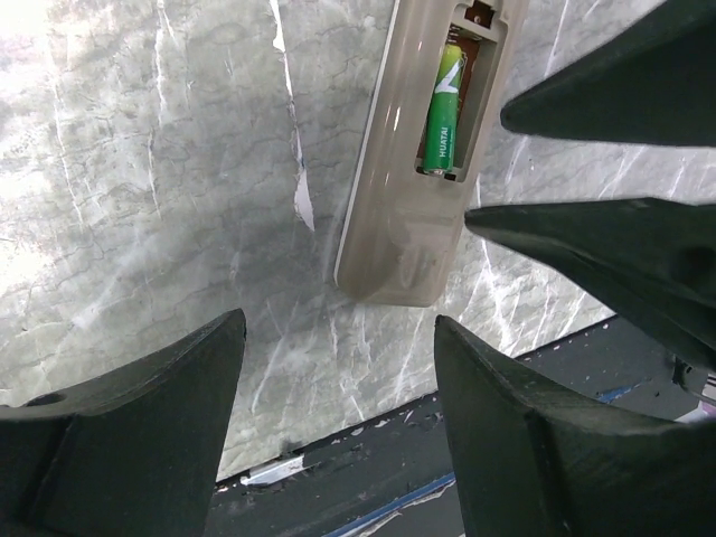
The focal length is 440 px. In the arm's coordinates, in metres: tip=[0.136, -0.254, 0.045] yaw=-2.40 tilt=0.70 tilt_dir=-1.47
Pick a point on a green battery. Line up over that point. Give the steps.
Green battery: pixel (439, 157)
Spot straight below the gripper: (303, 288)
Gap right in the picture ≈ 0.039 m
Gap up in the picture ≈ 0.053 m
Picture right, in the arm's axes = (cos(yaw), sin(yaw)) = (cos(-2.40), sin(-2.40)) = (-0.737, -0.675)
Picture up, in the arm's axes = (-sin(yaw), cos(yaw)) = (0.675, -0.737)
Move = gap right × picture right + gap up × picture up = 0.039 × (-0.737, -0.675) + 0.053 × (0.675, -0.737) = (0.007, -0.065) m
Target = tip + move = (0.136, -0.254) + (0.007, -0.065) = (0.143, -0.319) m
Distance to move = √(0.007² + (-0.065)²) = 0.065 m
Lined up already (within 0.02 m)? 0.065 ≥ 0.02, so no
